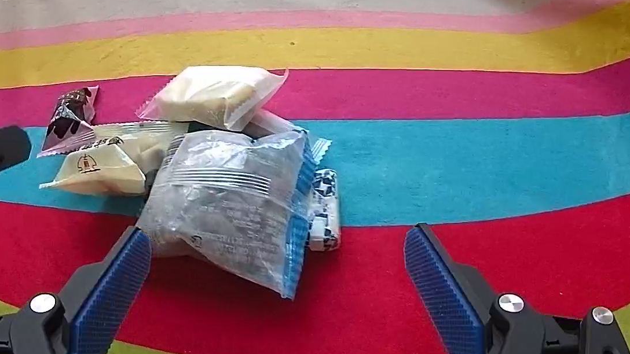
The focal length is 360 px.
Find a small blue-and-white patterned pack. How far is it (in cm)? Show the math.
Pixel: (326, 207)
Endpoints: (323, 251), (328, 169)
Span in the image = sqrt((328 - 323)^2 + (251 - 169)^2) = 82 px
Actual span: about 3.8 cm
Depth = focal length * actual span / span in the image = 360 * 3.8 / 82 = 16.7 cm
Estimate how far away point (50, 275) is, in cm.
16.1
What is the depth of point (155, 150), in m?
0.173
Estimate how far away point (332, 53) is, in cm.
24.0
